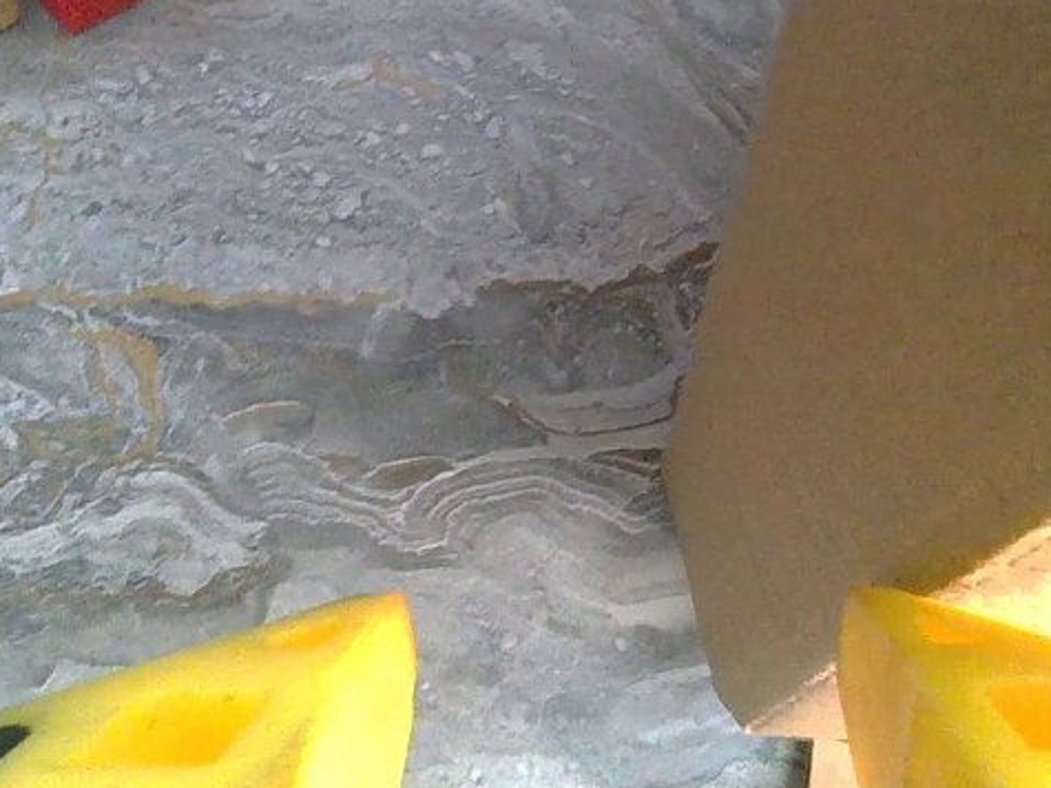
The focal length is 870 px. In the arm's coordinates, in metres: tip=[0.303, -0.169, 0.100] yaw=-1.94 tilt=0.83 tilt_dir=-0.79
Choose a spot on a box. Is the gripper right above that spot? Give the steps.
Box: pixel (1010, 288)
Going straight down, the gripper lands at: (442, 608)
Gap right in the picture ~ 0.014 m
Gap up in the picture ~ 0.029 m
Picture right, in the arm's axes = (cos(yaw), sin(yaw)) = (cos(-1.94), sin(-1.94)) = (-0.361, -0.933)
Picture up, in the arm's axes = (-sin(yaw), cos(yaw)) = (0.933, -0.361)
Move = gap right * picture right + gap up * picture up = 0.014 * (-0.361, -0.933) + 0.029 * (0.933, -0.361) = (0.022, -0.024) m
Target = tip + move = (0.303, -0.169) + (0.022, -0.024) = (0.325, -0.193) m
Distance to move = sqrt(0.022**2 + (-0.024)**2) = 0.033 m
Lined up (within 0.02 m)? 0.033 >= 0.02, so no
